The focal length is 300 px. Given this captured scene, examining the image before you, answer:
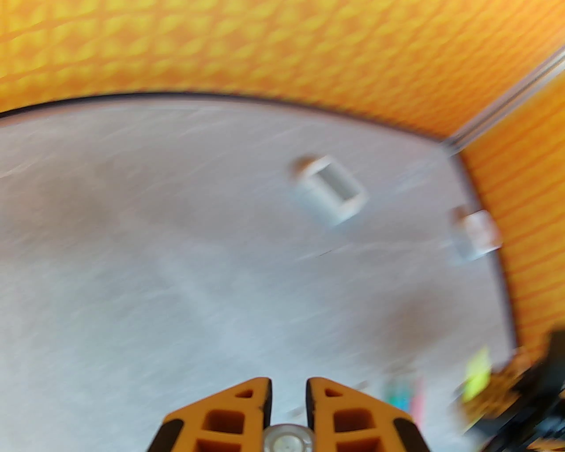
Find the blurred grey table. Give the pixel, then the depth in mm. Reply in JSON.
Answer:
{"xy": [132, 220], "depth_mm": 294}

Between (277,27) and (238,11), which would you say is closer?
(238,11)

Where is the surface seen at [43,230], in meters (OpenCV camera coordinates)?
(-0.264, -0.008, 0.244)

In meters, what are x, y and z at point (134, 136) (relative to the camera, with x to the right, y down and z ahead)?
(-0.189, -0.130, 0.331)

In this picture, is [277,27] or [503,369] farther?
[277,27]

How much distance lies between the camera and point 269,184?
0.383 m

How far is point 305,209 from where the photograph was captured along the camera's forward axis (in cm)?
39.0

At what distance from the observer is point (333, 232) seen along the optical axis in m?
0.395

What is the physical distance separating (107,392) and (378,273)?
368 mm

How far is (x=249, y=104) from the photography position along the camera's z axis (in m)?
0.437

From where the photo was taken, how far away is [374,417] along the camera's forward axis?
63 mm

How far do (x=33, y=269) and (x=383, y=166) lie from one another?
548mm

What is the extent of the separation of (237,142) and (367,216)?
0.218m

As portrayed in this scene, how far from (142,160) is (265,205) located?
0.165m

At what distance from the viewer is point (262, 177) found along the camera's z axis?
1.258ft

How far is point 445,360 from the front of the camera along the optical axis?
1.294ft

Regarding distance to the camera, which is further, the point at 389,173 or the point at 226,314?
the point at 389,173

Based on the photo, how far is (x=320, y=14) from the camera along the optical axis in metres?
0.314

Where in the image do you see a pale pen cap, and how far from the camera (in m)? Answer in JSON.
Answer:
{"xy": [288, 438], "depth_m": 0.062}
